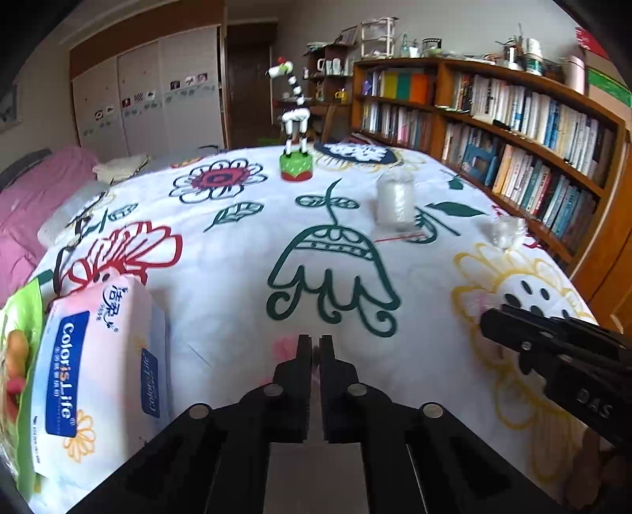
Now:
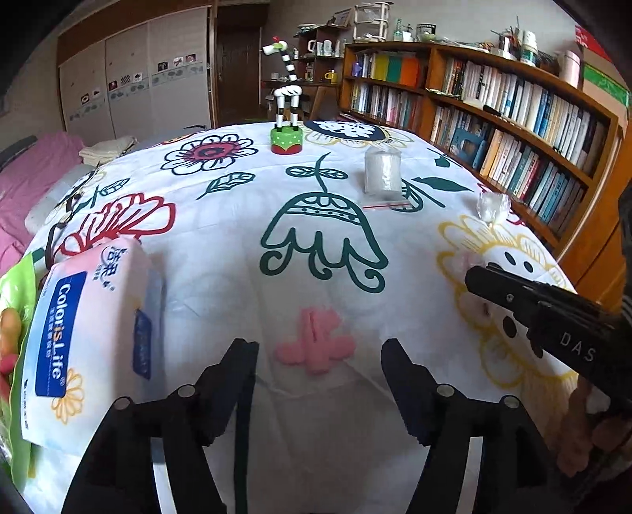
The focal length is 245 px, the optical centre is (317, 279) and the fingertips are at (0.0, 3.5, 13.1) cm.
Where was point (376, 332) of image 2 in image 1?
[387, 380]
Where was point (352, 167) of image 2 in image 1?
[364, 194]
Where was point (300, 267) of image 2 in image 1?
[309, 310]
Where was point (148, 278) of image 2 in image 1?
[152, 318]
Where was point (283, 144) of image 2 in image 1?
[292, 171]
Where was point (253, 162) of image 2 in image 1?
[262, 191]
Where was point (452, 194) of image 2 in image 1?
[467, 220]
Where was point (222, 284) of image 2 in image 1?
[228, 327]
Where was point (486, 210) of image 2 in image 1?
[502, 236]
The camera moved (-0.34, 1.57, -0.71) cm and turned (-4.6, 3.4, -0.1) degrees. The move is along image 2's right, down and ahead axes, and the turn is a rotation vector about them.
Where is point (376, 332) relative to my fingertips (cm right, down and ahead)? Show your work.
In image 1: (387, 380)
Lens distortion: too large to triangulate
Depth ≈ 14.3 cm
Right of the camera ≈ 3.6 cm
Down from the camera ≈ 3.2 cm
Offset = (right, down, depth) − fingertips = (3.6, 3.2, 14.3) − (0.0, 3.5, 13.1) = (3.6, -0.3, 1.2) cm
Between the fingers? maybe
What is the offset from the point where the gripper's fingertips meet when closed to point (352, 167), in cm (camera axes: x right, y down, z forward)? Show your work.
In image 1: (364, 194)
Lens distortion: small
With the camera's turn undone = (364, 194) rotated by (4.6, -3.4, 0.1) degrees = (350, 172)
Shift in y = 172 − 167 = 5 px, too small to triangulate
Depth ≈ 28.2 cm
Right of the camera ≈ 4.5 cm
Down from the camera ≈ -14.0 cm
Offset = (right, down, depth) − fingertips = (4.5, -14.0, 28.2) − (0.0, 3.5, 13.1) = (4.5, -17.5, 15.1) cm
Between the fingers? no
